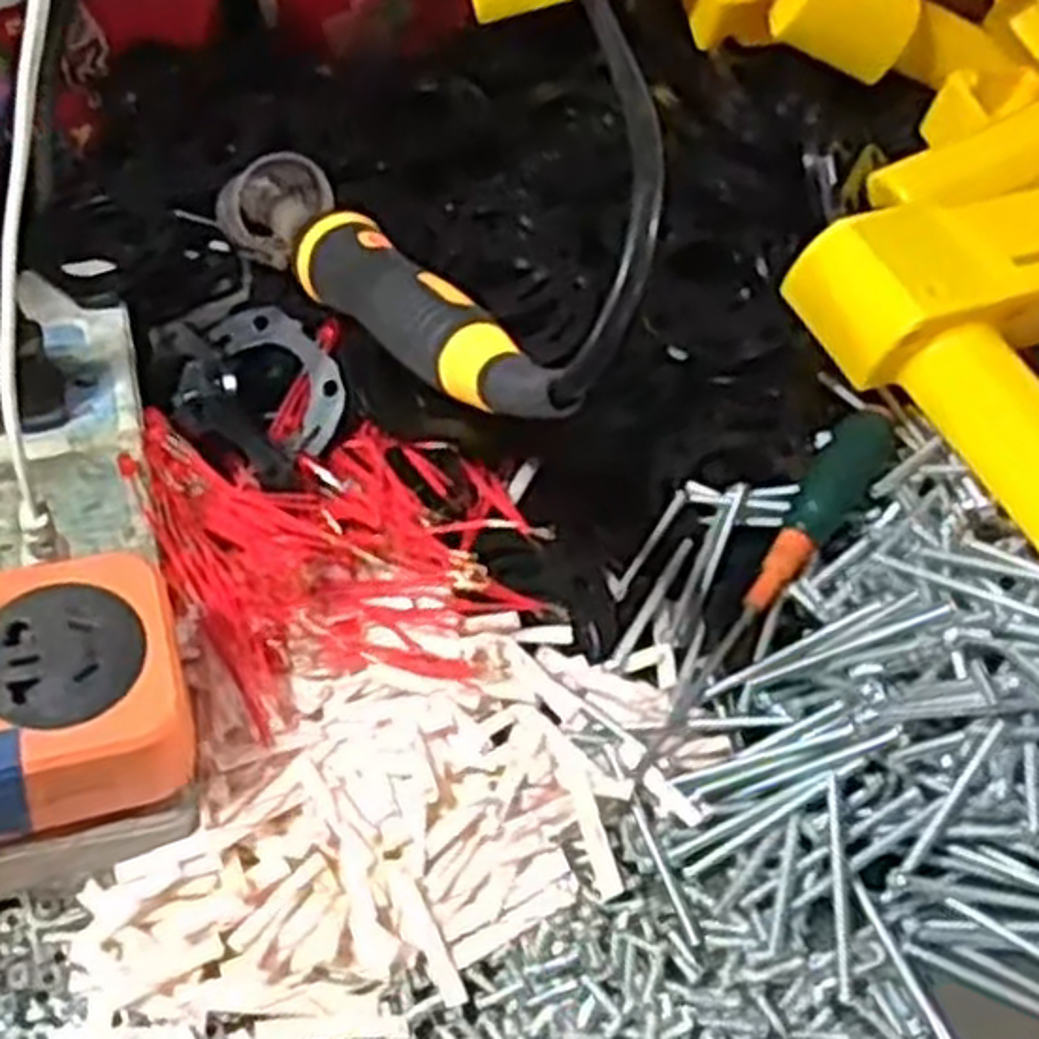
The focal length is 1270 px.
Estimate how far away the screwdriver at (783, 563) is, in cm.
37.2
